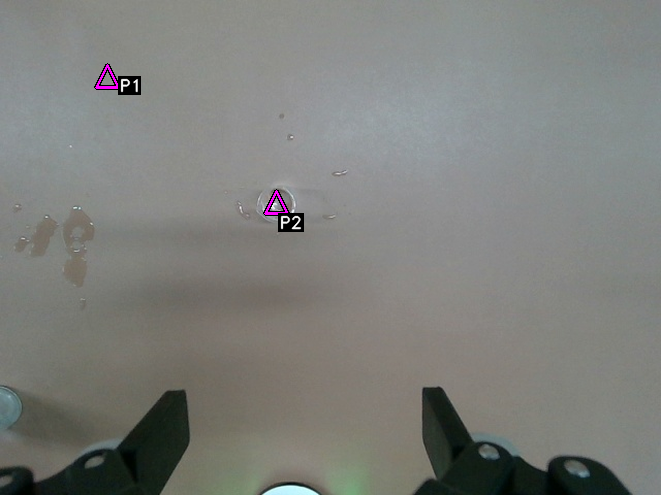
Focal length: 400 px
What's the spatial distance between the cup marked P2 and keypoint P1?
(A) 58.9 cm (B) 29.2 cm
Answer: B
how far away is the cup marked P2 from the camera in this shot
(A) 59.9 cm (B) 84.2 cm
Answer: A
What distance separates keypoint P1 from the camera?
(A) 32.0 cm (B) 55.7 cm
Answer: B
